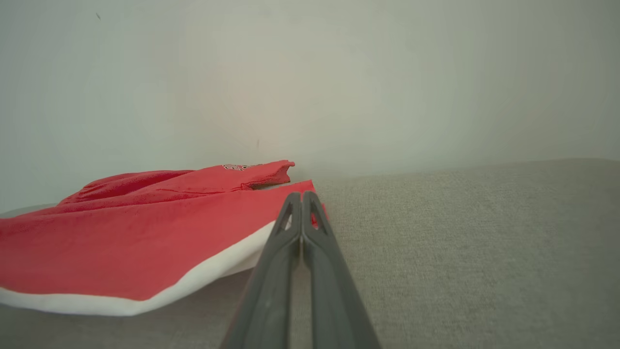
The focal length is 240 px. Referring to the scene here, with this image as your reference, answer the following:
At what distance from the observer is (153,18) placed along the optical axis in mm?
343

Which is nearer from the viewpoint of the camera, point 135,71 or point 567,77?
point 567,77

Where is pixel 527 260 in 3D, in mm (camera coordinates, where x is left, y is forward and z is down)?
(-148, 158, 46)

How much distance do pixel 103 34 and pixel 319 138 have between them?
38.6 centimetres

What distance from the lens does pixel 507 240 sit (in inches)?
6.85

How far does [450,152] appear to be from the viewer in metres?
0.393

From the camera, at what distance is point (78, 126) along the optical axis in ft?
1.506

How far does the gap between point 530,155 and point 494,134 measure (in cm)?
7.6

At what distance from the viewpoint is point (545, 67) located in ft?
1.021

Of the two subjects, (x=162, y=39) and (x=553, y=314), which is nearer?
(x=553, y=314)

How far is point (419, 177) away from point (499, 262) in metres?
0.133

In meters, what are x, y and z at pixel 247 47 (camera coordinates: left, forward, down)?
(0.096, 0.350, -0.217)

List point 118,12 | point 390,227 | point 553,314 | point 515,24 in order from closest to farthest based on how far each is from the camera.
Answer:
point 553,314
point 390,227
point 515,24
point 118,12

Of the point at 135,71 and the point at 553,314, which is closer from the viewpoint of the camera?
the point at 553,314

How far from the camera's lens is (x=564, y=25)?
283 millimetres

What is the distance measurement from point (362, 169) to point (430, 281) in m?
0.291

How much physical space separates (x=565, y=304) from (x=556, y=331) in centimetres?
2.1

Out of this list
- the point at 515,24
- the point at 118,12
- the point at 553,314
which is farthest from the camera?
the point at 118,12

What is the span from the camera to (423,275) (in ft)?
0.533

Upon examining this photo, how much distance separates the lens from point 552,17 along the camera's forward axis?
281mm

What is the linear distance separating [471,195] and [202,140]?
16.87 inches

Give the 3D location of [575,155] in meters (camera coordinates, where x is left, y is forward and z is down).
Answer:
(-0.428, 0.365, -0.061)

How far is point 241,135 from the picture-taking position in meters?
0.427
